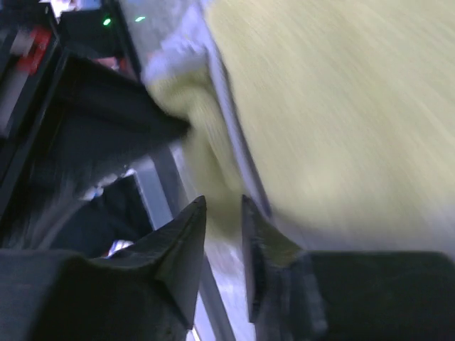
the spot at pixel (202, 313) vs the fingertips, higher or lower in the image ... lower
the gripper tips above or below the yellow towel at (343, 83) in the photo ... below
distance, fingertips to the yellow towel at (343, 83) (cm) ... 8.5
